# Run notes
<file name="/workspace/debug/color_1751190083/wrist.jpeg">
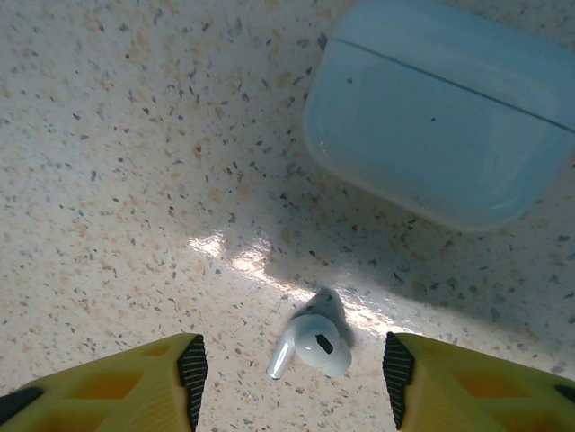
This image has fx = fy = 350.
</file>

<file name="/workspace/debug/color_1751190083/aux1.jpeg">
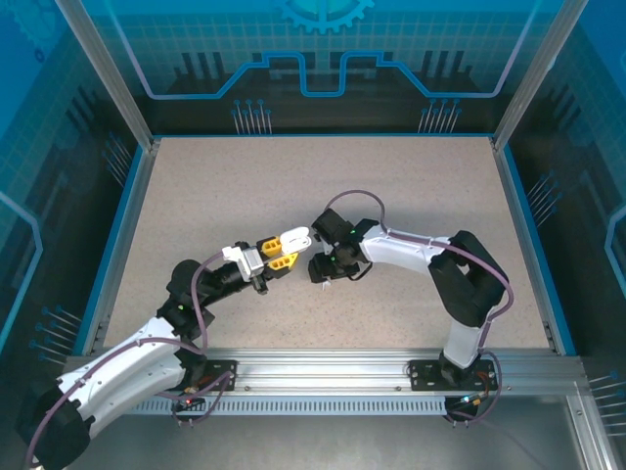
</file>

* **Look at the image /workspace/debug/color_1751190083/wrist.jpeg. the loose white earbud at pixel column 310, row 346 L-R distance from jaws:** 0.2 in right
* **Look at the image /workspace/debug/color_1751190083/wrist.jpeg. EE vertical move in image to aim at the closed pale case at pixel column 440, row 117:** up
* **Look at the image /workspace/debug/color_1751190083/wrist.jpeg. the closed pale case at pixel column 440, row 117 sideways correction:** 1.2 in right
